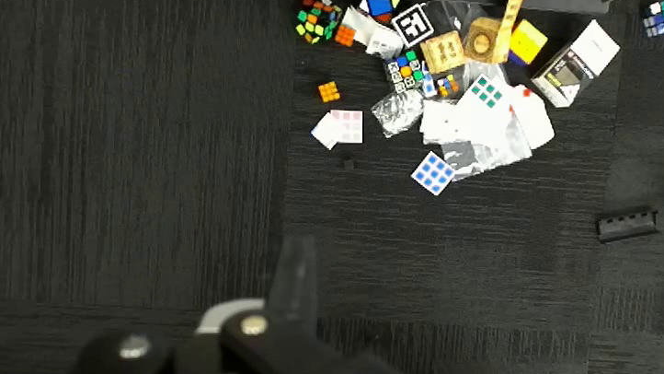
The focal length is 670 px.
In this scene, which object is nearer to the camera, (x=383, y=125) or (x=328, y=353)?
(x=328, y=353)

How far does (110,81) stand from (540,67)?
0.79m

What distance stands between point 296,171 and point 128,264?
356mm

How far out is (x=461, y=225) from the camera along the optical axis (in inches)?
50.69

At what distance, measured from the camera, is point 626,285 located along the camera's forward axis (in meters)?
1.30

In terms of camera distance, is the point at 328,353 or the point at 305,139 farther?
the point at 305,139

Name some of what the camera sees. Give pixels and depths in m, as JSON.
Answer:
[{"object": "floor", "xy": [101, 110], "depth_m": 1.248}]

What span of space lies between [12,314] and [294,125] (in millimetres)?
625

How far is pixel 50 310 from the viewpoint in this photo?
128.0cm

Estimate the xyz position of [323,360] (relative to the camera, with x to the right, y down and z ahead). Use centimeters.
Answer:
(-0.1, 2.7, 10.7)

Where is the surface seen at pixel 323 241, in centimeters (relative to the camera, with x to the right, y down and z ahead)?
(-1.6, 10.4, 128.3)

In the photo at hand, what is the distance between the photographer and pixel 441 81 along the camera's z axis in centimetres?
123.9

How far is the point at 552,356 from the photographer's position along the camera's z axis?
130.7 cm

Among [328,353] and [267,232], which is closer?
[328,353]

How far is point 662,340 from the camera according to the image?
4.291 feet

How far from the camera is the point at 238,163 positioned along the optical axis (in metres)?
1.26

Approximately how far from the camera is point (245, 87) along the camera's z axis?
4.098ft

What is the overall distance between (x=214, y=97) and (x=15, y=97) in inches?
13.80
